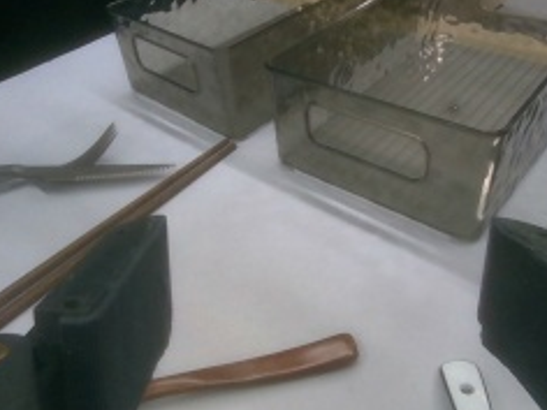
Of pixel (381, 364) and pixel (362, 253), the camera is closer to pixel (381, 364).
The distance from the camera to pixel (443, 288) is 270 millimeters.
The distance separating pixel (181, 392) and pixel (362, 253) is roughly 127 millimeters.
The Euclidean distance from pixel (538, 316) to pixel (443, 288) measures 198 millimeters.
From the look of it, pixel (286, 274) is 289 millimeters from the camera.
Pixel (381, 364) lies at a distance from pixel (286, 274) of about 76 millimeters.
Measured from the camera, pixel (181, 392) is 235 millimeters away.
